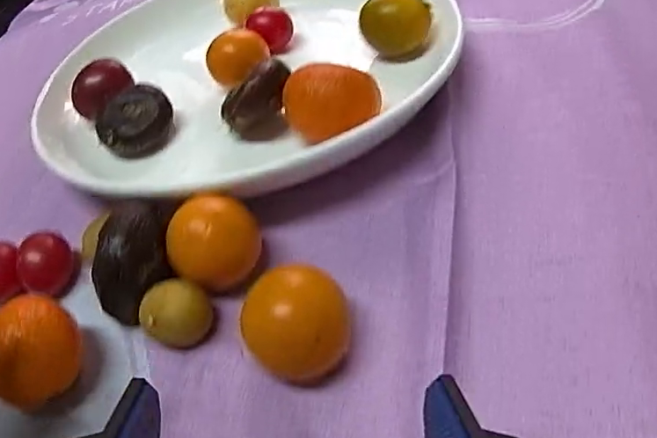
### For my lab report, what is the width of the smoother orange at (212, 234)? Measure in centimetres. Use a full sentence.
To grasp the smoother orange at (212, 234), the gripper must open about 3.7 centimetres.

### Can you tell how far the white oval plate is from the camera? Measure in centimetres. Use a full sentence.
The distance from the camera to the white oval plate comes out to 36.6 centimetres.

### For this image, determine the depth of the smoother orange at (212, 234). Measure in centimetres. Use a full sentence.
The picture puts the smoother orange at (212, 234) at a depth of 19.9 centimetres.

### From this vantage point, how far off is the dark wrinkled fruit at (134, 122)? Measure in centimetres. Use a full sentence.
The picture puts the dark wrinkled fruit at (134, 122) at a depth of 26.9 centimetres.

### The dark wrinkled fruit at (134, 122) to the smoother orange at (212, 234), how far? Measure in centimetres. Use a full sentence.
Measured in 3D, the distance from the dark wrinkled fruit at (134, 122) to the smoother orange at (212, 234) is 10.8 centimetres.

